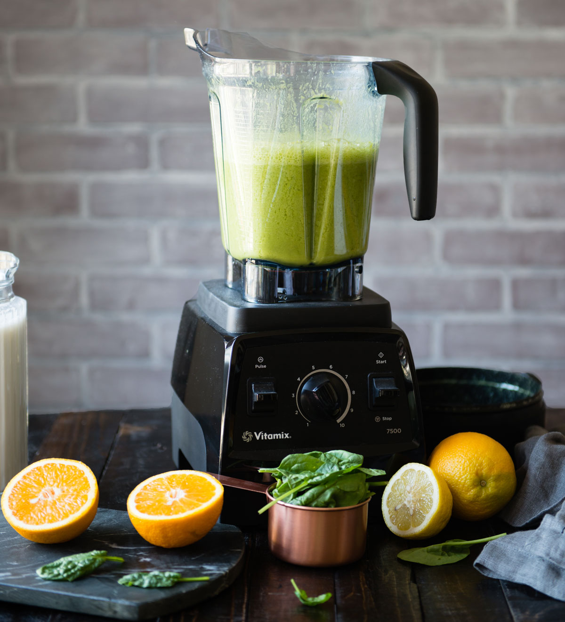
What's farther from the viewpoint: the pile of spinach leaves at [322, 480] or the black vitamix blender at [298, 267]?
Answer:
Ranking the pile of spinach leaves at [322, 480] and the black vitamix blender at [298, 267] by depth, the farther comes out as the black vitamix blender.
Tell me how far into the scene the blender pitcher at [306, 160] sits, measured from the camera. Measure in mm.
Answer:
From the viewpoint of this photo, the blender pitcher at [306, 160] is 1018 millimetres away.
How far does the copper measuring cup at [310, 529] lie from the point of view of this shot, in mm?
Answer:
The camera is separated from the copper measuring cup at [310, 529] by 904 millimetres.
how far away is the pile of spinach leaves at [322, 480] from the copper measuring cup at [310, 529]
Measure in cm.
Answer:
A straight line from the copper measuring cup at [310, 529] to the pile of spinach leaves at [322, 480] would be 3.9 centimetres long.
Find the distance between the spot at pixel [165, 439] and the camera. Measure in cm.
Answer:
Along the camera's viewing axis, the spot at pixel [165, 439] is 122.7 centimetres out.
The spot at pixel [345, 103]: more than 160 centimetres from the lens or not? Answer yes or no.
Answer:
No.
